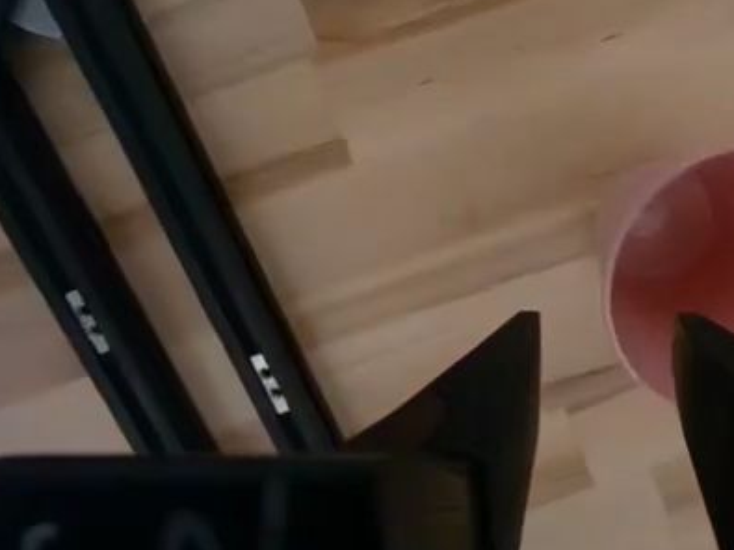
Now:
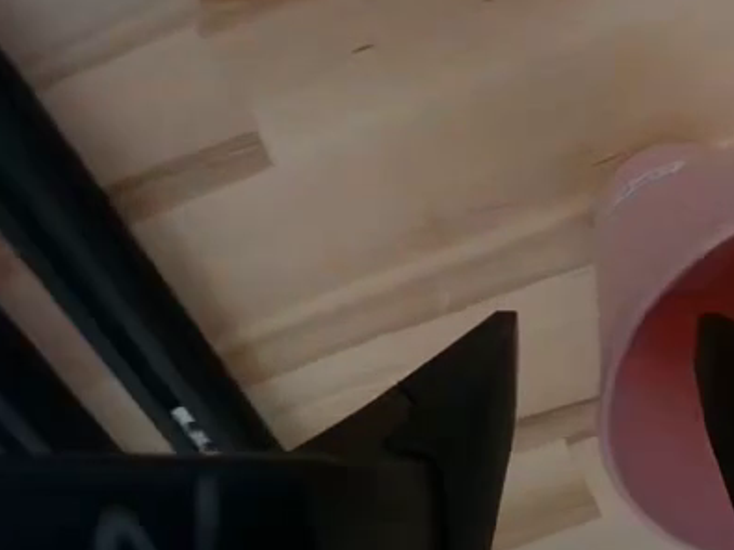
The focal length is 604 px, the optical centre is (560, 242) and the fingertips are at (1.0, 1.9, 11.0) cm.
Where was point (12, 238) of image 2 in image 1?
[160, 215]
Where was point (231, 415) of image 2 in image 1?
[295, 372]
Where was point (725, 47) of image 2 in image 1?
[692, 92]
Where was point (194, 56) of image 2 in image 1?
[305, 80]
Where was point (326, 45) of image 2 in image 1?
[403, 77]
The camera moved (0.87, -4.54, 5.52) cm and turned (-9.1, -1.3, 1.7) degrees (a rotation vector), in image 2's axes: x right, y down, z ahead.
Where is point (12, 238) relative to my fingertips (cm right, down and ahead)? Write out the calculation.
Match in image 1: (160, 215)
Lens distortion: small
Without the rotation = (160, 215) rotated by (9.1, 1.3, -1.7) degrees = (170, 130)
Parallax in x = 170 - 12 = 158 px
Pixels from centre = 170 - 560 = -390 px
Depth = (focal length * move right - pixels from centre * move ahead) / parallax = (604 * 0.87 - (-390) * 5.52) / 158 = (525.48 - (-2152.8)) / 158 = 2678.28 / 158 = 17.0 cm
Right of the camera ~ -15.7 cm
Down from the camera ~ -0.1 cm
Offset = (right, down, depth) - fingertips = (-15.7, -0.1, 17.0) - (1.0, 1.9, 11.0) = (-16.7, -2.0, 6.0) cm
Between the fingers? no
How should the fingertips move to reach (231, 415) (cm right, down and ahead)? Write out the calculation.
Match in image 1: (295, 372)
Lens distortion: small
Without the rotation = (295, 372) rotated by (9.1, 1.3, -1.7) degrees = (319, 281)
Parallax in y = 281 - 415 = -134 px
Pixels from centre = 281 - 242 = 39 px
Depth = (focal length * move down - pixels from centre * move ahead) / parallax = (604 * (-4.54) - 39 * 5.52) / (-134) = (-2742.16 - 215.28) / (-134) = -2957.44 / (-134) = 22.1 cm
Right of the camera ~ -12.2 cm
Down from the camera ~ 6.4 cm
Offset = (right, down, depth) - fingertips = (-12.2, 6.4, 22.1) - (1.0, 1.9, 11.0) = (-13.2, 4.5, 11.1) cm
Between the fingers? no
